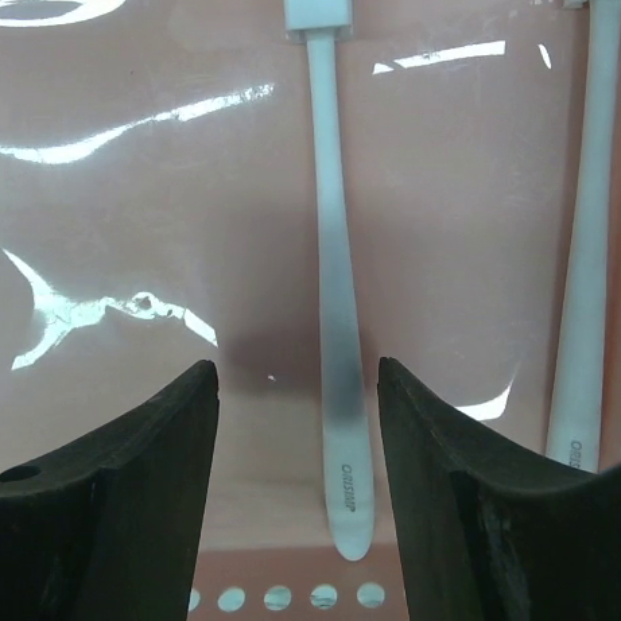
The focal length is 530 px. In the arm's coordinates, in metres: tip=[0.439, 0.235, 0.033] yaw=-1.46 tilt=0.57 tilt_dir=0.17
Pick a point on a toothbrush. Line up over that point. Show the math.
Toothbrush: at (318, 0)
Where the gripper would land: (300, 354)
Gap right in the picture ≈ 0.008 m
Gap up in the picture ≈ 0.091 m
Picture right, in the arm's axes = (cos(yaw), sin(yaw)) = (cos(-1.46), sin(-1.46)) = (0.111, -0.994)
Picture up, in the arm's axes = (-sin(yaw), cos(yaw)) = (0.994, 0.111)
Move = gap right * picture right + gap up * picture up = 0.008 * (0.111, -0.994) + 0.091 * (0.994, 0.111) = (0.091, 0.002) m
Goal = tip + move = (0.439, 0.235) + (0.091, 0.002) = (0.530, 0.237) m
Distance to move = sqrt(0.091^2 + 0.002^2) = 0.091 m
Lined up already (within 0.02 m)? 0.091 >= 0.02, so no
